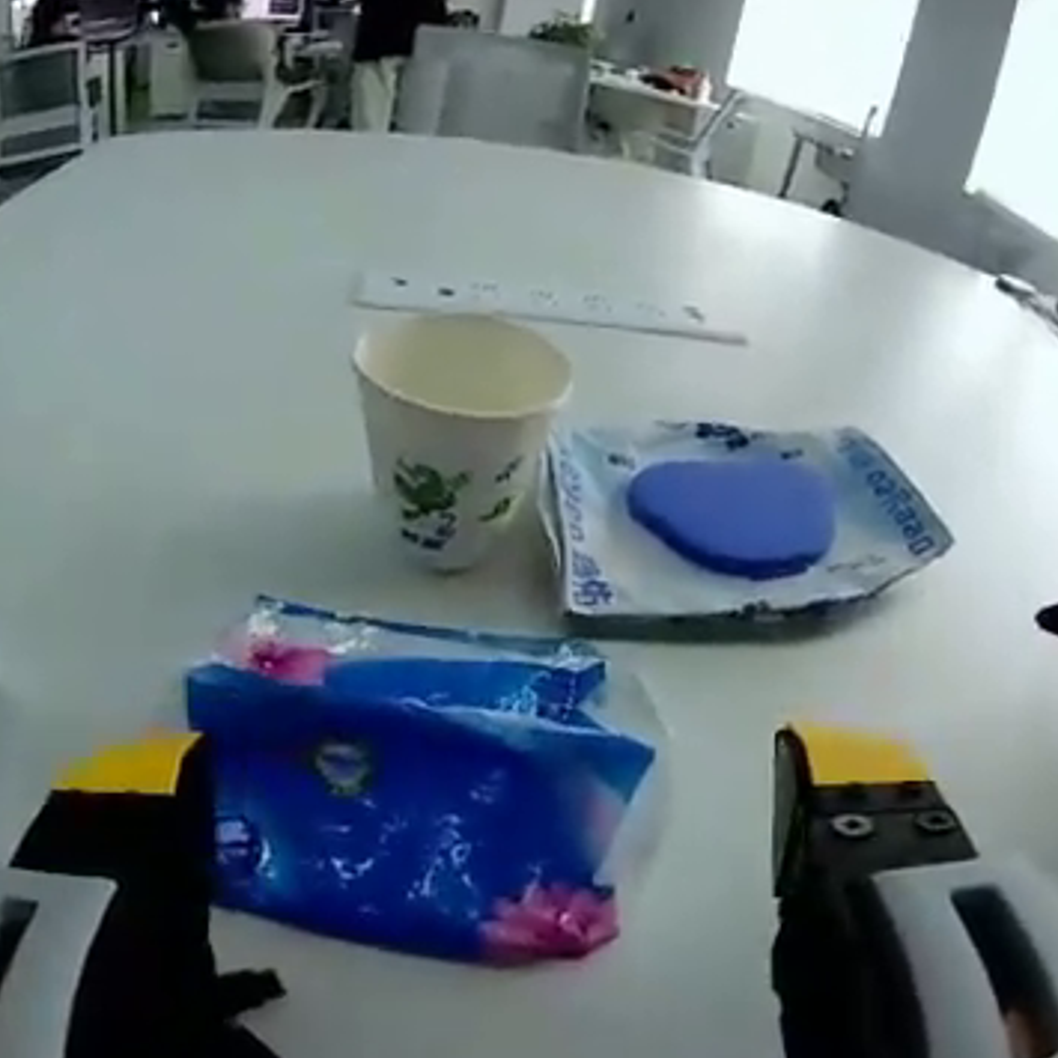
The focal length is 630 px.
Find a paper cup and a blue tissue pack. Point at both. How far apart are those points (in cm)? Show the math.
Paper cup: at (469, 472), depth ≈ 20.3 cm
Blue tissue pack: at (424, 785), depth ≈ 15.9 cm
Gap across the image ≈ 8.8 cm
Depth gap = 20.3 - 15.9 = 4.4 cm
Total distance = √(gap across the image² + depth gap²) = √(8.8² + 4.4²) = 9.8 cm
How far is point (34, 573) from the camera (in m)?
0.200
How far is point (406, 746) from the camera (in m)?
0.162
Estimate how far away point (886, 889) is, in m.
0.055
